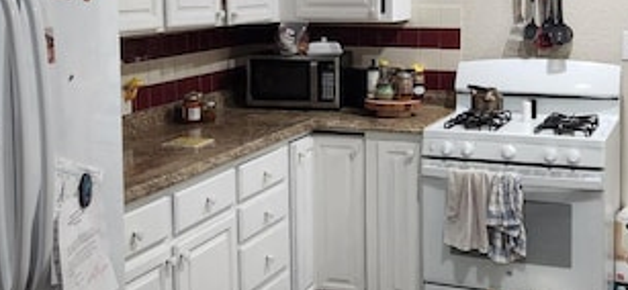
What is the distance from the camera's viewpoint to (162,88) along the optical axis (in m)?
3.57

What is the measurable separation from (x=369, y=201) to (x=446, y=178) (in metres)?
0.40

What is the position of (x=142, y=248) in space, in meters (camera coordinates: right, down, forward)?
(-0.49, 0.29, 2.50)

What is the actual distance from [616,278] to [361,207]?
3.51ft

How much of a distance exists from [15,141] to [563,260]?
216cm

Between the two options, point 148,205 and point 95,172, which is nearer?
point 95,172

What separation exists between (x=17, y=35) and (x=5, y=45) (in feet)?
0.10

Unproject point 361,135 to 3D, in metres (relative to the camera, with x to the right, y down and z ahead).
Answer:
(0.20, -0.04, 3.56)

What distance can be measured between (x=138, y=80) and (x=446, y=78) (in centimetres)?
146

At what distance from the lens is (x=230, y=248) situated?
302 centimetres

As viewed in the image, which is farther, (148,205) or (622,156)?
(622,156)

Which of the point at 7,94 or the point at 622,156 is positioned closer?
the point at 7,94

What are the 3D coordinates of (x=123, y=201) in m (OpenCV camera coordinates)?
(-0.49, 0.14, 2.27)

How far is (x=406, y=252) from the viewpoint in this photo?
356 cm

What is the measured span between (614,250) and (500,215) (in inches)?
24.0

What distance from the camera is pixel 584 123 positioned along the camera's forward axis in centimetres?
335

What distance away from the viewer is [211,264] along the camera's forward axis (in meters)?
2.90

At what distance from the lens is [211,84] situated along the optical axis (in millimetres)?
3924

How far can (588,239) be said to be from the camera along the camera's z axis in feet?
10.3

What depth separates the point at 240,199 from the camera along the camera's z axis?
306cm

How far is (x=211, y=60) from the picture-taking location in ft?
12.9

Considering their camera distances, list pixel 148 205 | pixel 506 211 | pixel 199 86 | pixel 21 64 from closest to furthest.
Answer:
pixel 21 64 < pixel 148 205 < pixel 506 211 < pixel 199 86

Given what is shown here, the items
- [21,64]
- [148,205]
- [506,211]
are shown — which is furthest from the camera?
[506,211]
